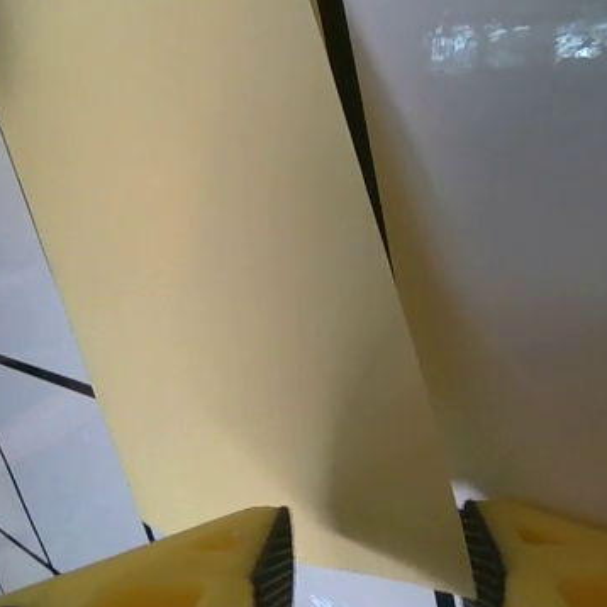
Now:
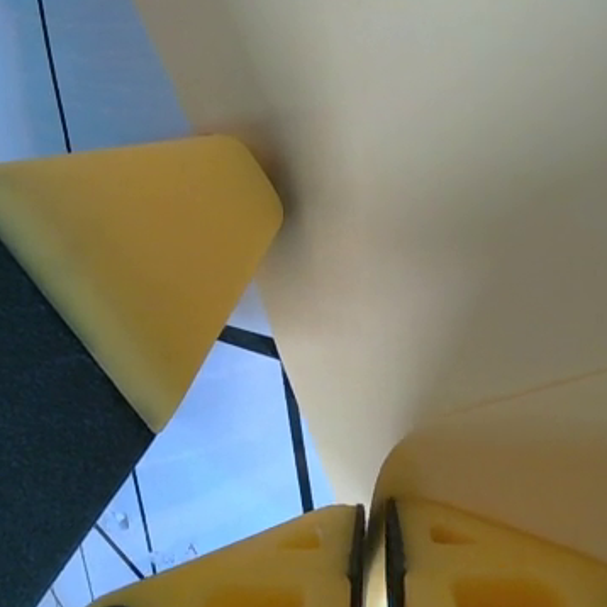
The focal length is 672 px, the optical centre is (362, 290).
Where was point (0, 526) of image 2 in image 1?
out of view
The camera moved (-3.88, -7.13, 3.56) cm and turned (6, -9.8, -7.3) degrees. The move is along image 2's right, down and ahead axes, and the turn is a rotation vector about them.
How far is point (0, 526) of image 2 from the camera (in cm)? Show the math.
In image 1: out of view, so can't triangulate
Estimated depth ≈ 7.0 cm
